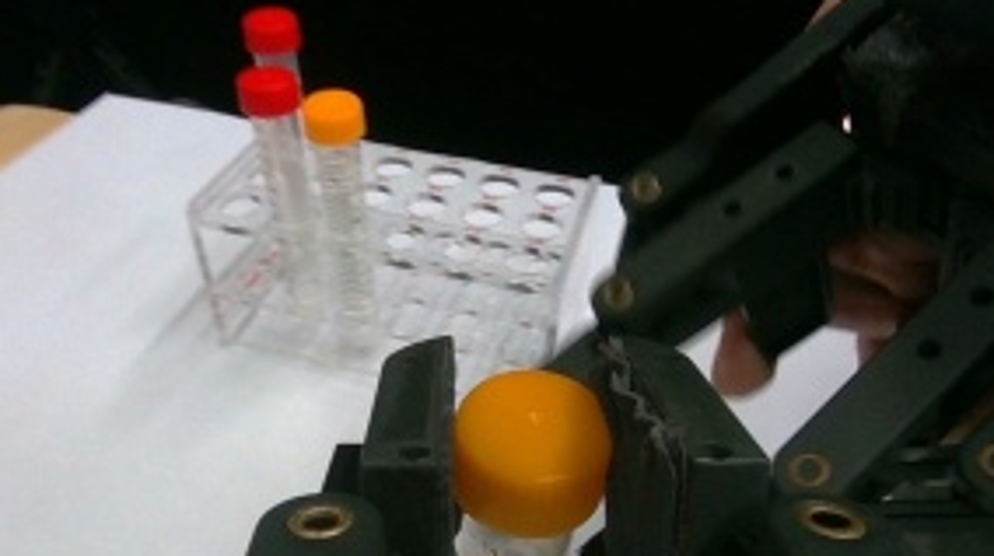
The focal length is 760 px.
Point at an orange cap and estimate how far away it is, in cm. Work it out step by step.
Position in the image: (533, 438)
Endpoints: (533, 372), (533, 536)
Apparent span = 536 - 372 = 164 px
Real span ≈ 1.9 cm
Depth = focal length * real span / apparent span = 760 * 1.9 / 164 = 8.8 cm
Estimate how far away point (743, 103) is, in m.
0.137
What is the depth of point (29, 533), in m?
0.279
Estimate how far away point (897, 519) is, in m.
0.100
